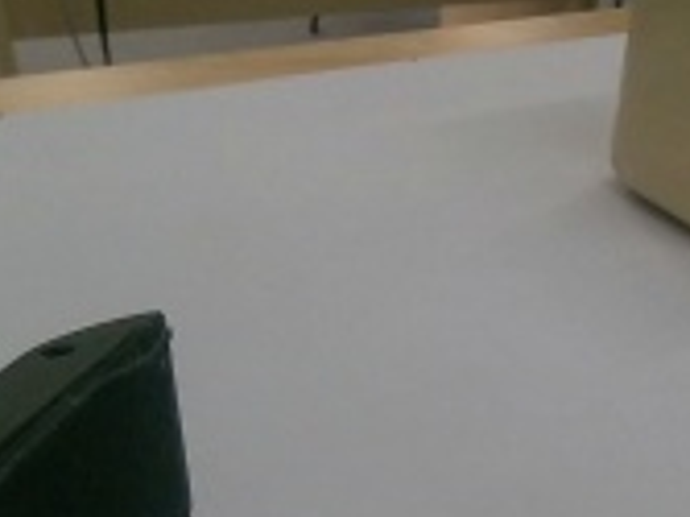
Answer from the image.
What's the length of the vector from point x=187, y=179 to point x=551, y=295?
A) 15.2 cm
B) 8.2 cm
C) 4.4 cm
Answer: A
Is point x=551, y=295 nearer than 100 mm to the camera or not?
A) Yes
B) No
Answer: B
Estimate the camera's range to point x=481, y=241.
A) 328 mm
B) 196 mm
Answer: A
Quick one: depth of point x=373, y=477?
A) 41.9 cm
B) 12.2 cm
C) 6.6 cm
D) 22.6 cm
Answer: D
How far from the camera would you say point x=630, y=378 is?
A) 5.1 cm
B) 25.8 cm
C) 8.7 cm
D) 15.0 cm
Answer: B
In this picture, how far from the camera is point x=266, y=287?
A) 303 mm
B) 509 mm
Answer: A
